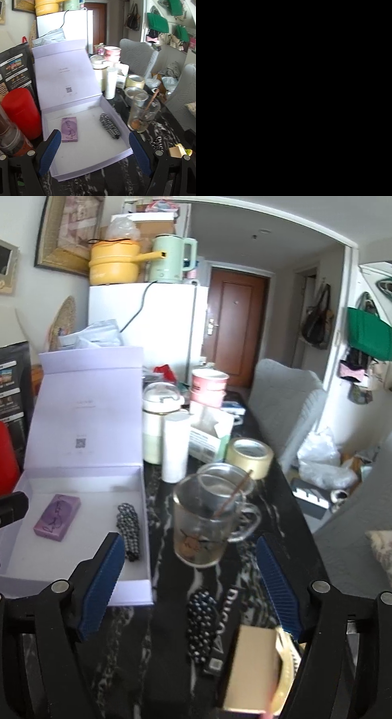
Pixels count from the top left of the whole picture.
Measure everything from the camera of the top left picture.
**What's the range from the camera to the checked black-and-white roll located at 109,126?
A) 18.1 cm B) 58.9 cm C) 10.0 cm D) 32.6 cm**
D) 32.6 cm

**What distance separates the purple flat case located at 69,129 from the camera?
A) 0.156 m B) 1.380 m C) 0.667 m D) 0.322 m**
D) 0.322 m

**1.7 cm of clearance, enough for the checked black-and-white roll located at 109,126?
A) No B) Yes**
A) No

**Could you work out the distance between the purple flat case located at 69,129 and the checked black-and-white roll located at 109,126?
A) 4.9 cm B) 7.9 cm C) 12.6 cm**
C) 12.6 cm

